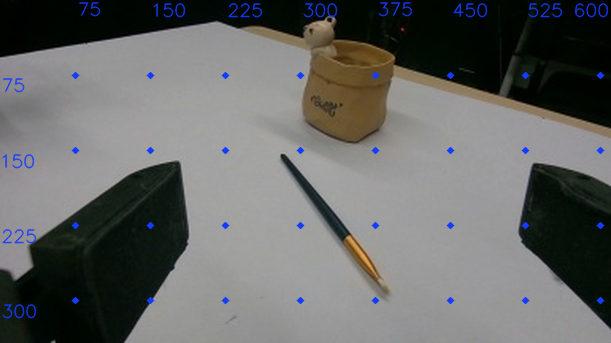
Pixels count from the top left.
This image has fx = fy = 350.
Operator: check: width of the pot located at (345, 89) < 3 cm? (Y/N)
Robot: N
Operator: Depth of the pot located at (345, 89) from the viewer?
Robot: approx. 30.4 cm
